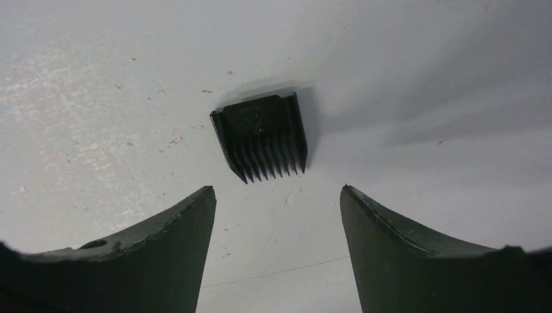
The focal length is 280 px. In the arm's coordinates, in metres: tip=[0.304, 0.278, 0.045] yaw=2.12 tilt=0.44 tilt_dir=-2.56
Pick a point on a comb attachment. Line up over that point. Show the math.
Comb attachment: pixel (260, 135)
Going straight down, the gripper lands at: (278, 166)
Error right in the image ≈ -0.010 m
Error up in the image ≈ 0.022 m
Image right, in the arm's axes = (cos(yaw), sin(yaw)) = (cos(2.12), sin(2.12)) = (-0.522, 0.853)
Image up, in the arm's axes = (-sin(yaw), cos(yaw)) = (-0.853, -0.522)
Move = error right × image right + error up × image up = -0.010 × (-0.522, 0.853) + 0.022 × (-0.853, -0.522) = (-0.014, -0.020) m
Goal = tip + move = (0.304, 0.278) + (-0.014, -0.020) = (0.290, 0.258) m
Length of the move = √((-0.014)² + (-0.020)²) = 0.024 m
Lined up before the move (within 0.02 m)? 0.024 ≥ 0.02, so no
